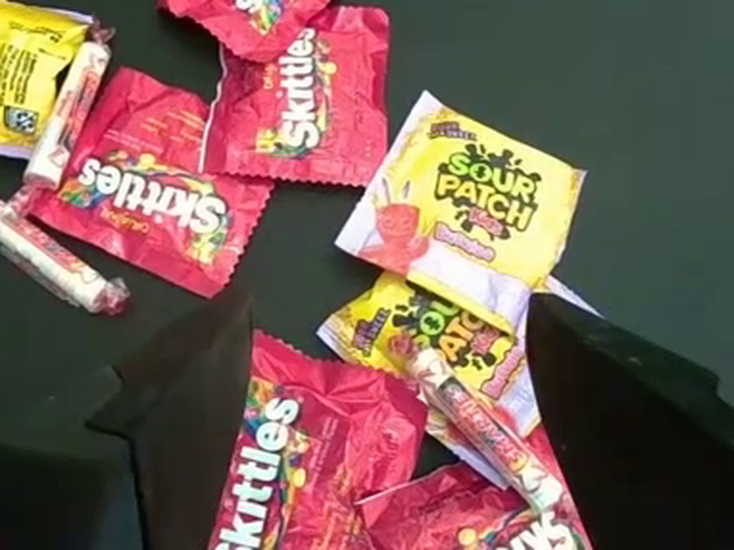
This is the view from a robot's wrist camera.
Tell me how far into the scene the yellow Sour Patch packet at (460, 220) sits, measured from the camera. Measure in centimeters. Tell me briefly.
23.0 centimetres from the camera.
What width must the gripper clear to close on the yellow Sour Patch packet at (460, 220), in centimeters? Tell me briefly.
I'd say 7.4 centimetres.
